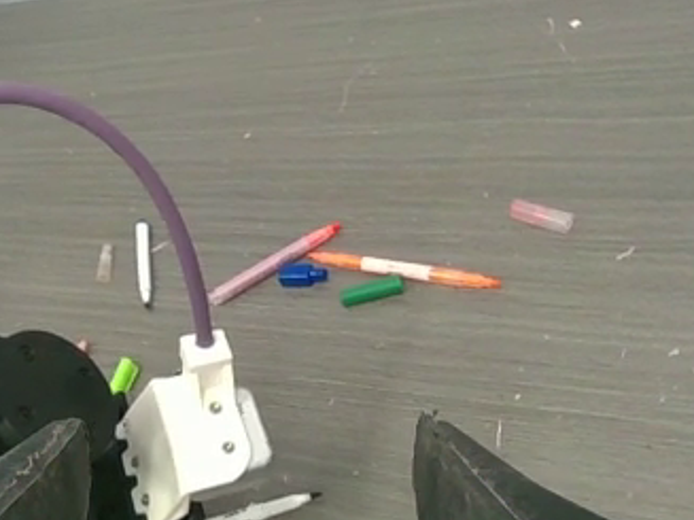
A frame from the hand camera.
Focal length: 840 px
(1) If someone wants to set a spoon beside the orange pen at (434, 274) on the side opposite the gripper, which side, right or left, in the camera's view should they use?
A: left
B: right
Solution: B
(2) With only rightward moves allowed in the camera's view, which of the orange pen at (434, 274) or the pink pen at (302, 247) should be moved to close the gap between them?
A: the pink pen
B: the orange pen
Solution: A
